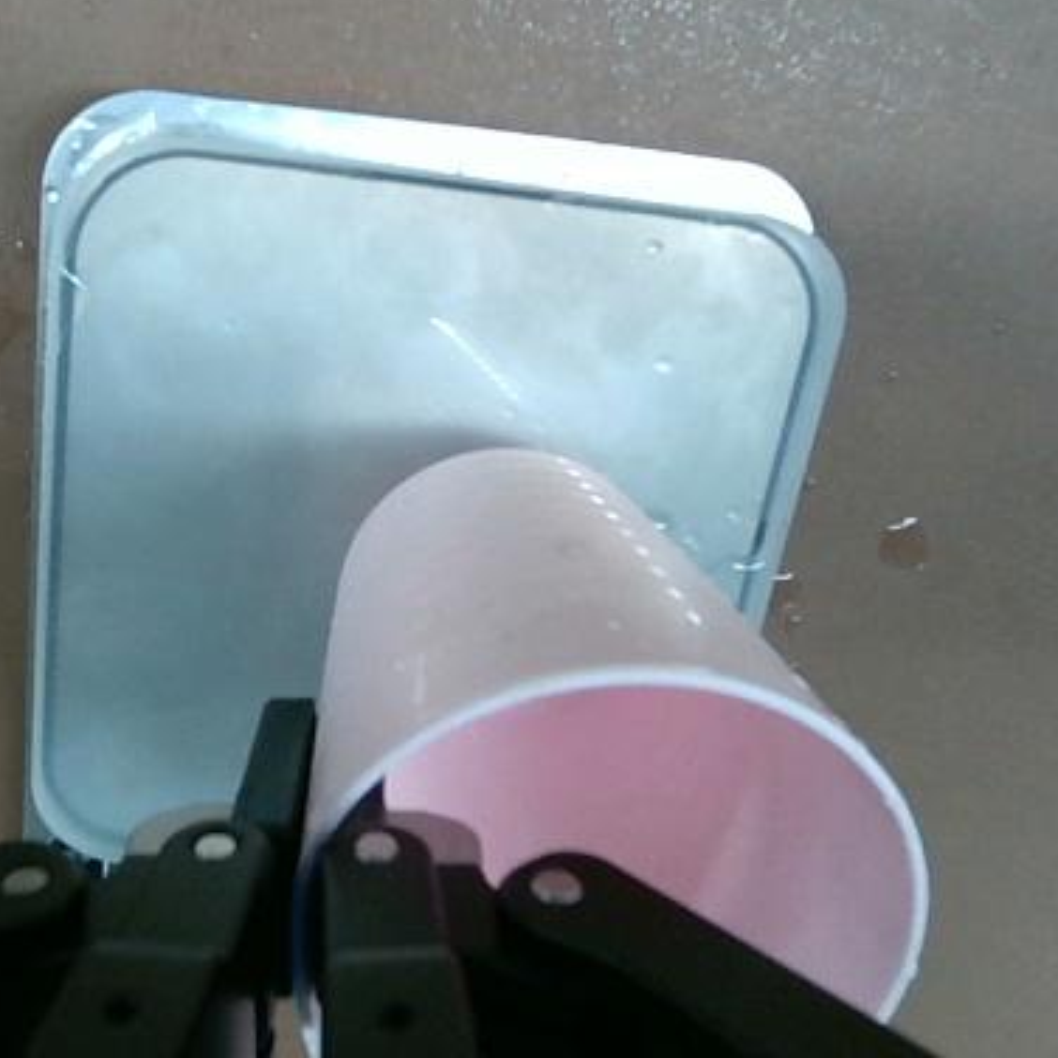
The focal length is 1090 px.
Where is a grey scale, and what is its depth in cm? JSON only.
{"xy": [327, 355], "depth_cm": 19.1}
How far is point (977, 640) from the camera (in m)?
0.271
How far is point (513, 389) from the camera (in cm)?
19.6
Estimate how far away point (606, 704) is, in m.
0.202
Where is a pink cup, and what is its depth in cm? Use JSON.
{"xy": [612, 724], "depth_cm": 19.8}
